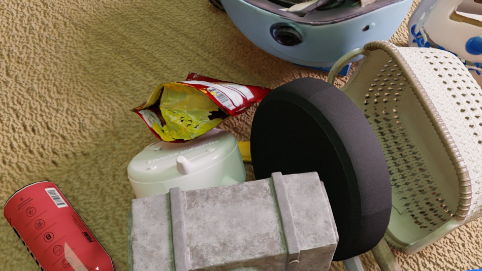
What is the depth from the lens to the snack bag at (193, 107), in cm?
57.9
